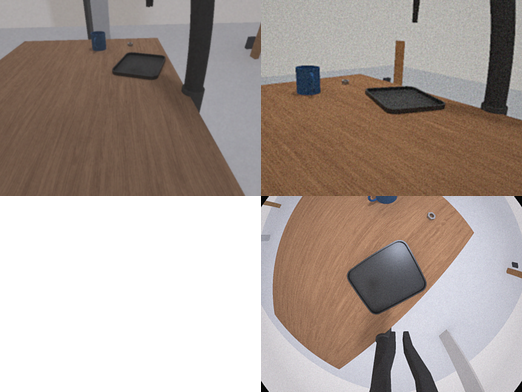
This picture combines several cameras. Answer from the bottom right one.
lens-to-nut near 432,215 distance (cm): 28.5
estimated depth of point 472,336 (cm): 172.4
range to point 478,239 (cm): 96.8
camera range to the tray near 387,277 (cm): 38.5
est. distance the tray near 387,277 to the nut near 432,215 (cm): 33.5
